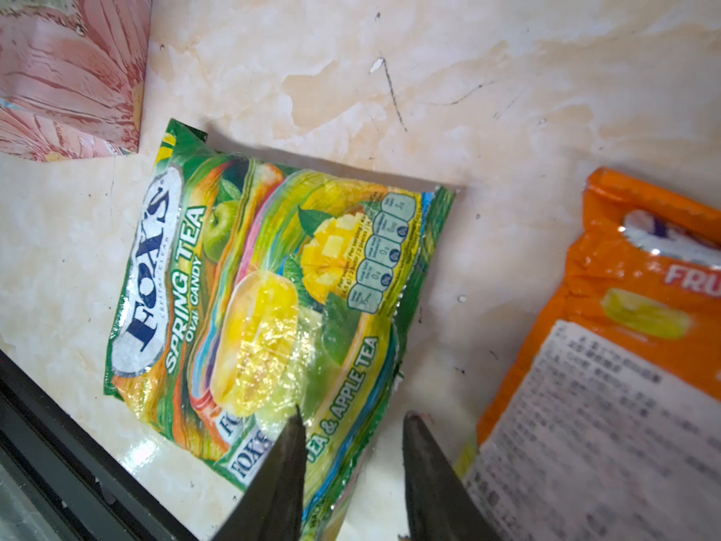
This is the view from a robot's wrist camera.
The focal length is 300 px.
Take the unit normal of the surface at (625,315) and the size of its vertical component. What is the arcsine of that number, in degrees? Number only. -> 52
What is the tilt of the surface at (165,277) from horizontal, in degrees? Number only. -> 10
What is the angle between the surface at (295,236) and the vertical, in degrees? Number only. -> 76
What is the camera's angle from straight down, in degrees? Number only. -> 19
